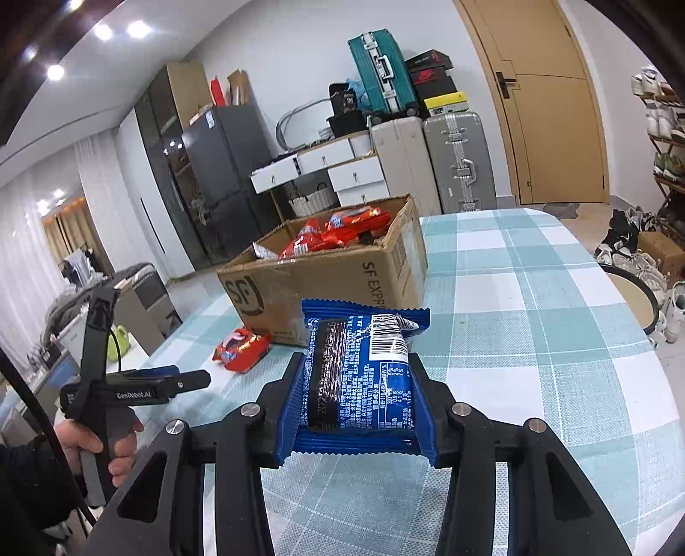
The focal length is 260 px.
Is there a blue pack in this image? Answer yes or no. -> Yes.
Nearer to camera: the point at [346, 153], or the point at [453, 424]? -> point at [453, 424]
